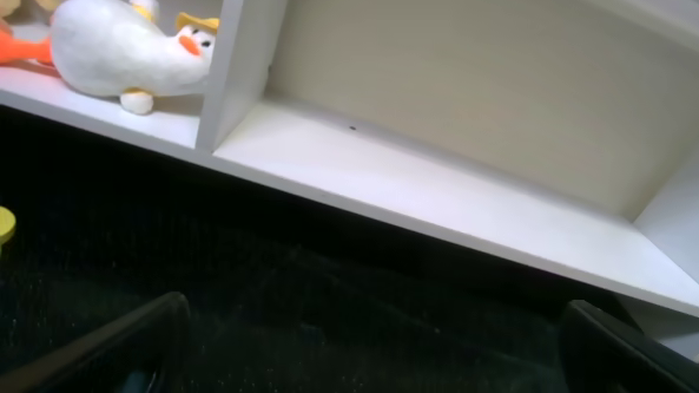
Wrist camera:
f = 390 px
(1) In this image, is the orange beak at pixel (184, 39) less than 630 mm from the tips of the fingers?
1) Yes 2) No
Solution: 1)
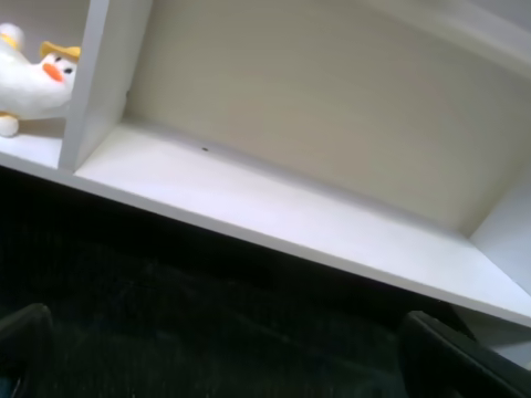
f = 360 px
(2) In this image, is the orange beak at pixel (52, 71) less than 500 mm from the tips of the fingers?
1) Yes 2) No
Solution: 1)
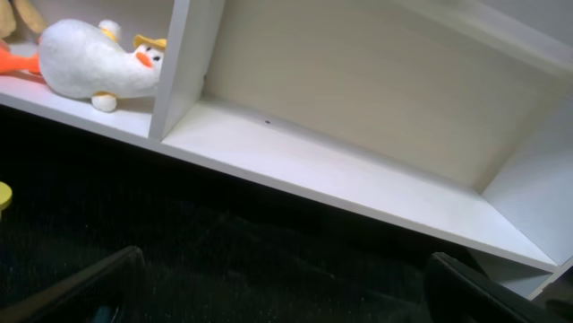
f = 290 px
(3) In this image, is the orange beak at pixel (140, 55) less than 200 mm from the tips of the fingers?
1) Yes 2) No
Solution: 2)
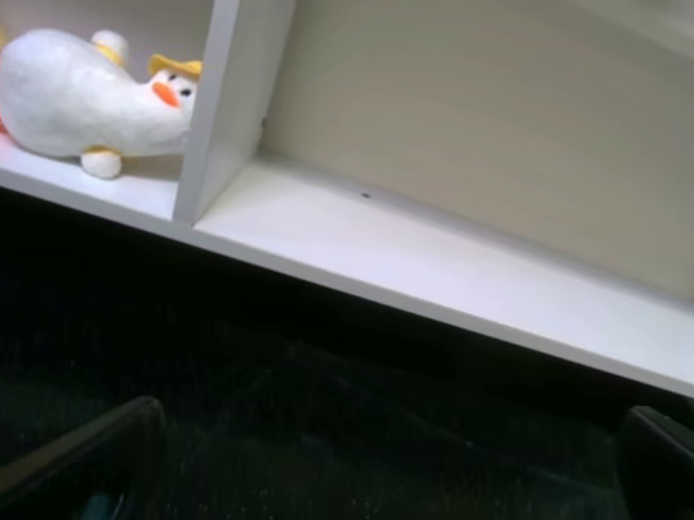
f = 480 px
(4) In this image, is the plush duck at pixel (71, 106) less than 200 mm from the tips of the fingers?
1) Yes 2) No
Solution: 2)
